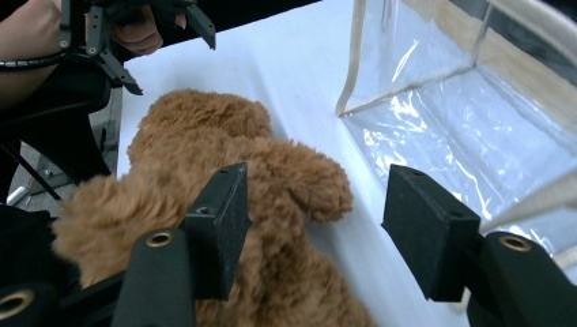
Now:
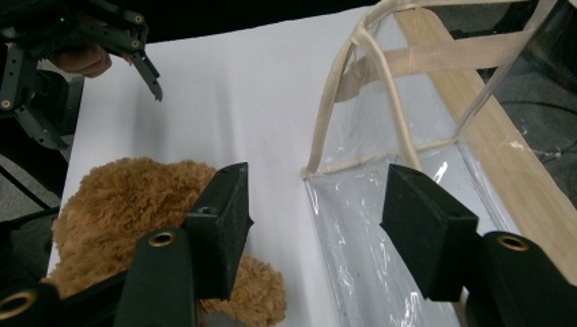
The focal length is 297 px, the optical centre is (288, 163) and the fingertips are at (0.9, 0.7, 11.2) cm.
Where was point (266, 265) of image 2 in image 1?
[326, 157]
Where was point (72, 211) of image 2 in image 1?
[147, 125]
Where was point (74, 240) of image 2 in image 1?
[152, 144]
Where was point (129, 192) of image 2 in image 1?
[195, 103]
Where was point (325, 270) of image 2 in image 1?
[379, 188]
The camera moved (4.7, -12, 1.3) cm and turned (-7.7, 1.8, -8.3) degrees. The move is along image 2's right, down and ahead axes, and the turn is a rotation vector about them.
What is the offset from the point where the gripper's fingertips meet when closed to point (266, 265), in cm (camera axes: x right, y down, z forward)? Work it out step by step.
In image 1: (326, 157)
Lens distortion: small
Without the rotation = (326, 157) rotated by (7.7, -1.8, 8.3) degrees = (320, 122)
Disparity in y = 122 - 265 = -143 px
Pixels from centre = 122 - 163 = -41 px
Depth = (focal length · move down - pixels from centre · move ahead) / disparity = (297 · (-12) - (-41) · 1.3) / (-143) = (-3564 - (-53.3)) / (-143) = -3510.7 / (-143) = 24.6 cm
Right of the camera = (x - centre x) · depth / focal length = (266 - 288) · 24.6 / 297 = -1.8 cm
Down from the camera = (y - centre y) · depth / focal length = (265 - 163) · 24.6 / 297 = 8.4 cm
Offset = (right, down, depth) - fingertips = (-1.8, 8.4, 24.6) - (0.9, 0.7, 11.2) = (-2.7, 7.7, 13.4) cm
Would the fingertips close on that exact spot? no
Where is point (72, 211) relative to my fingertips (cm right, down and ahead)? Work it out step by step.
In image 1: (147, 125)
Lens distortion: small
Without the rotation = (147, 125) rotated by (7.7, -1.8, 8.3) degrees = (141, 61)
Disparity in y = 61 - 211 = -150 px
Pixels from centre = 61 - 163 = -102 px
Depth = (focal length · move down - pixels from centre · move ahead) / disparity = (297 · (-12) - (-102) · 1.3) / (-150) = (-3564 - (-132.6)) / (-150) = -3431.4 / (-150) = 22.9 cm
Right of the camera ≈ -16.8 cm
Down from the camera ≈ 3.8 cm
Offset = (right, down, depth) - fingertips = (-16.8, 3.8, 22.9) - (0.9, 0.7, 11.2) = (-17.7, 3.1, 11.7) cm
Would the fingertips close on that exact spot? no
